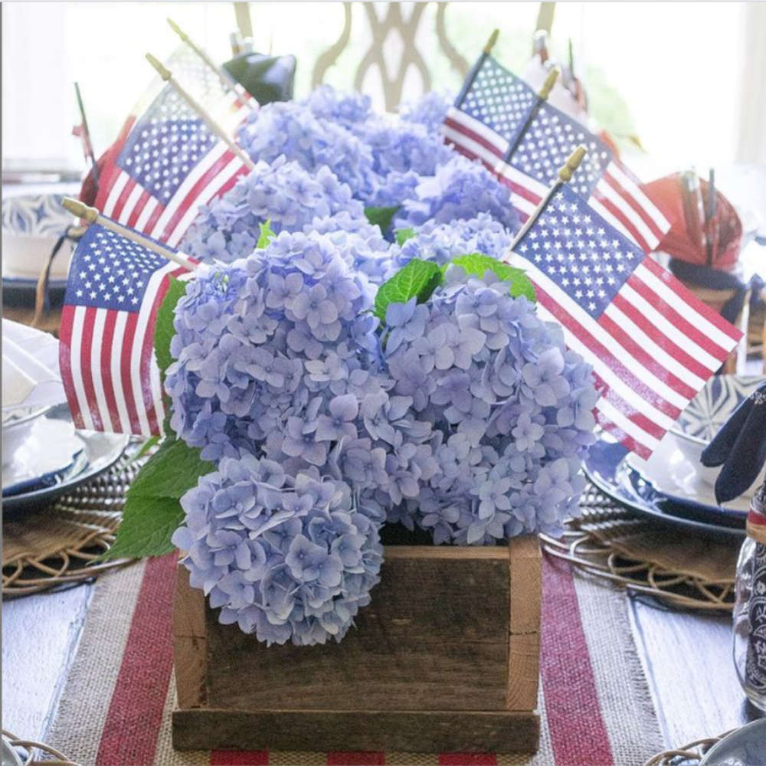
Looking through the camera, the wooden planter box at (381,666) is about 37 in away.
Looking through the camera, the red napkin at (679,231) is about 57 in away.
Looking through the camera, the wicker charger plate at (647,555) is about 44 in away.
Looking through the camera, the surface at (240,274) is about 37 in away.
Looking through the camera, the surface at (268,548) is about 35 in away.
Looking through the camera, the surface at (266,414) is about 37 in away.
